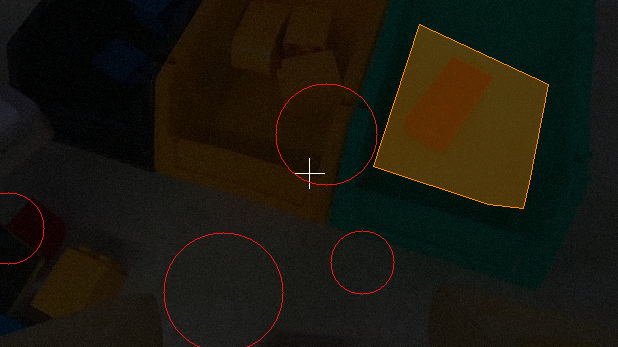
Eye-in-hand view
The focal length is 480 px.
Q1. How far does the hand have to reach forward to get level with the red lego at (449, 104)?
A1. 232 millimetres

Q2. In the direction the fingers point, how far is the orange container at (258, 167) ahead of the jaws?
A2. 188 millimetres

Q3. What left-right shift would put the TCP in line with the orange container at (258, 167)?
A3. Left by 18 millimetres

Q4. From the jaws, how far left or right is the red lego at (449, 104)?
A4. Right by 110 millimetres

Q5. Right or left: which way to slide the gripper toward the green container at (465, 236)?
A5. Right

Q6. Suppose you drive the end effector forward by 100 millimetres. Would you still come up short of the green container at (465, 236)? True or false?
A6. True

